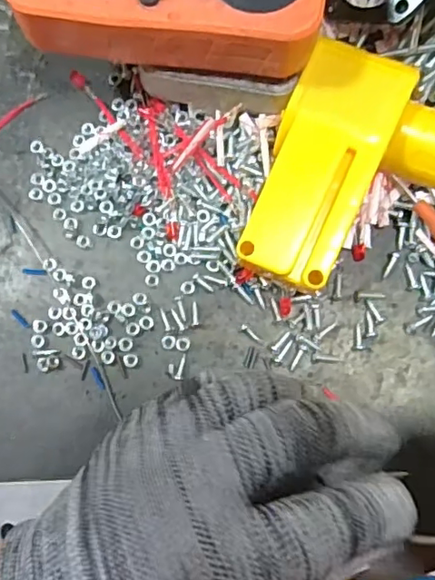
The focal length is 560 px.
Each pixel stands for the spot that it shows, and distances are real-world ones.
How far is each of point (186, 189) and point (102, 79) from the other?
7.7 cm

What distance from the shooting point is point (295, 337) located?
0.274m

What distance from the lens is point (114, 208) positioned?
0.932ft

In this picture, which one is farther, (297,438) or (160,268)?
(160,268)

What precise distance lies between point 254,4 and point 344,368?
0.166 m

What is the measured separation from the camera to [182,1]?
0.222 metres

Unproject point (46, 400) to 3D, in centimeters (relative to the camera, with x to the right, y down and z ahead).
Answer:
(-8.7, 5.6, 27.5)

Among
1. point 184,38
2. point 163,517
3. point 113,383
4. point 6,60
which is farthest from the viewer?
point 6,60

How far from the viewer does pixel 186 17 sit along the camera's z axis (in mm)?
221

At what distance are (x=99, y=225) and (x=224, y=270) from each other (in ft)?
0.226

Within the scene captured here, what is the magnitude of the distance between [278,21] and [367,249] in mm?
115

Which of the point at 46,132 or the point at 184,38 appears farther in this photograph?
the point at 46,132

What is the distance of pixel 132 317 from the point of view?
27.6 cm

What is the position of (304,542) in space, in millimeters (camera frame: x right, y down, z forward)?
(24, 70, 154)

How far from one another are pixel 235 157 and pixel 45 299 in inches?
4.73

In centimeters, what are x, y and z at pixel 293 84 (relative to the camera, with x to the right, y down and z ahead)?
(3.4, -9.2, 25.7)

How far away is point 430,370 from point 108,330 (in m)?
0.158

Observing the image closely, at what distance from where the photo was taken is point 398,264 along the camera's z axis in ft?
0.918

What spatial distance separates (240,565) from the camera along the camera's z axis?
0.485 ft

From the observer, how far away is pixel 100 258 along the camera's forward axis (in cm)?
28.4

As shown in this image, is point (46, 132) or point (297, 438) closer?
point (297, 438)

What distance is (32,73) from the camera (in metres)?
0.300

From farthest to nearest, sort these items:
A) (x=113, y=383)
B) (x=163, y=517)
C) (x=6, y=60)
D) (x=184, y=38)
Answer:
(x=6, y=60), (x=113, y=383), (x=184, y=38), (x=163, y=517)
